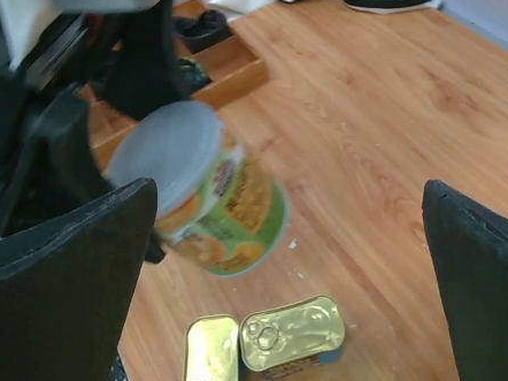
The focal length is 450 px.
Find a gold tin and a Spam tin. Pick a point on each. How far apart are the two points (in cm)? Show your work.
Gold tin: at (212, 338), depth ≈ 43.9 cm
Spam tin: at (295, 336), depth ≈ 43.2 cm
Offset in the image plane ≈ 8.3 cm
Depth offset = 43.9 - 43.2 = 0.7 cm
Total distance = √(offset in the image plane² + depth offset²) = √(8.3² + 0.7²) = 8.3 cm
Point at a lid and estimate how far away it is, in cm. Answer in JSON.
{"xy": [170, 149], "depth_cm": 24.4}
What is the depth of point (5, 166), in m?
0.206
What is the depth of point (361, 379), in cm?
44.6
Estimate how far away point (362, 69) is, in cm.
75.1
